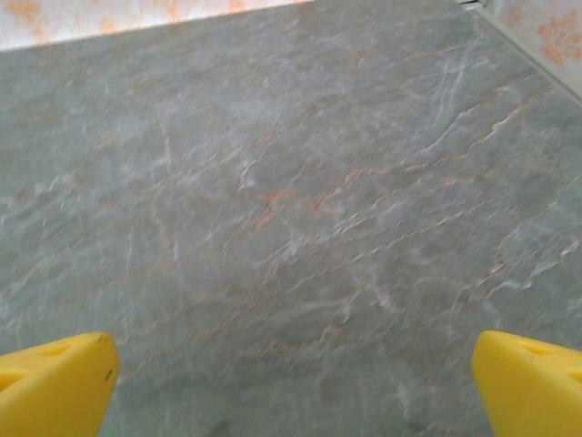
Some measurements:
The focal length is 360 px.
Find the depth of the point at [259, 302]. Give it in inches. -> 6.4
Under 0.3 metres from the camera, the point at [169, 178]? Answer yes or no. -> yes
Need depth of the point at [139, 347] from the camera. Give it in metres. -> 0.155
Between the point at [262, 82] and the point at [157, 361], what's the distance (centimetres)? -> 21.2
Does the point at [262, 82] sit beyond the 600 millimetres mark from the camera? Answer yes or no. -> no
